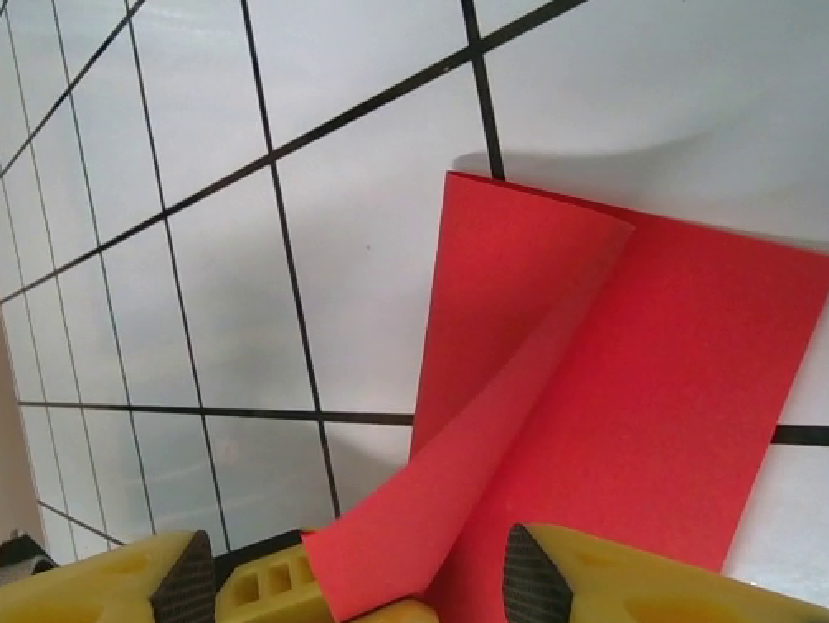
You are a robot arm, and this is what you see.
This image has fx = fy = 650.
To line up with the red paper at 603,395, the gripper must shift right.
Only counting the approach direction, the red paper at 603,395 is forward of the fingertip plane by 65 mm.
